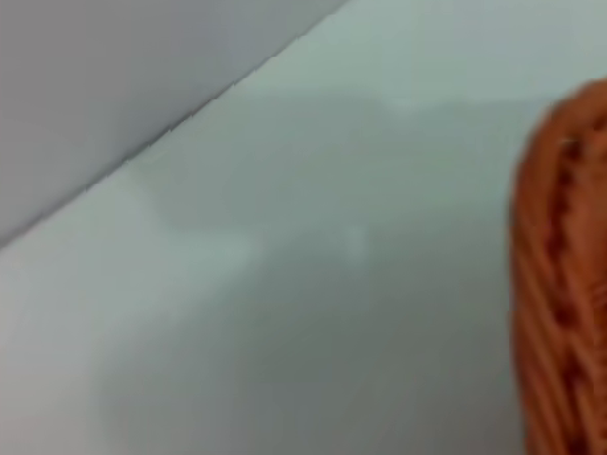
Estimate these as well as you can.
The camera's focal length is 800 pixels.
What's the camera depth reading for the surface at [468, 292]?
A: 0.174m
B: 0.099m
C: 0.543m
D: 0.307m
-> D: 0.307m
What is the distance between the surface at [214, 230] and the surface at [515, 11], measured point to point?
A: 0.331m
B: 0.157m
-> B: 0.157m
Distance of the surface at [366, 179] from camera < 0.8m?
A: No
B: Yes
-> B: Yes
Estimate how far from the lens the surface at [335, 201] is.
A: 0.166m
B: 0.647m
C: 0.084m
D: 0.328m
-> D: 0.328m
What's the z-distance of the surface at [214, 230] from the camera?
A: 0.331m
B: 0.150m
C: 0.031m
D: 0.068m
-> A: 0.331m
How far does the surface at [515, 11] lie from the point of view of this shot?
A: 0.666m
B: 0.172m
C: 0.087m
D: 0.338m
-> D: 0.338m
What is the depth value of the surface at [167, 222]?
A: 0.332m
B: 0.158m
-> A: 0.332m
